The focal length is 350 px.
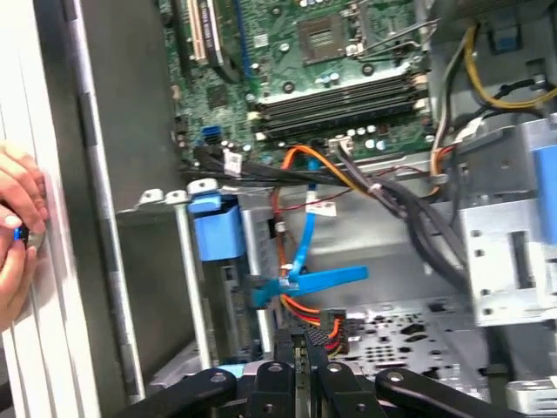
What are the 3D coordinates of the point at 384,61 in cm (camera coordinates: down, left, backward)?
(-13.8, -9.8, -31.3)

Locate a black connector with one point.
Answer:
(329,329)

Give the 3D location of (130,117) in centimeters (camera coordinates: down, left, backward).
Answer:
(-7.1, 10.9, -25.7)

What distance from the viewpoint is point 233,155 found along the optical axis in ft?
0.875

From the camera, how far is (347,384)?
0.100 metres

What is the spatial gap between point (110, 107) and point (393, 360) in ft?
0.845

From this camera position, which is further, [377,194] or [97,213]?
[377,194]

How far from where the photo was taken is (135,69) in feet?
0.922

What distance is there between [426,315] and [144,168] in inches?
10.74

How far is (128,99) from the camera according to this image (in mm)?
259

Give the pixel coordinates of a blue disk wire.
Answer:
(304,249)

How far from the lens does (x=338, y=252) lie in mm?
345

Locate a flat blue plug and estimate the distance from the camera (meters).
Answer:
[327,279], 0.223 meters

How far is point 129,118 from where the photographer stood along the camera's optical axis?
25.5 centimetres

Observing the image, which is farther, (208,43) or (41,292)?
(41,292)

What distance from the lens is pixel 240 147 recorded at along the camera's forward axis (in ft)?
1.117

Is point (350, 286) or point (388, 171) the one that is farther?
point (350, 286)

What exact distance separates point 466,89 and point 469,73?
30 mm

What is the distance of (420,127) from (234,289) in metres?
0.222

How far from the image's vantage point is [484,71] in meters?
0.305
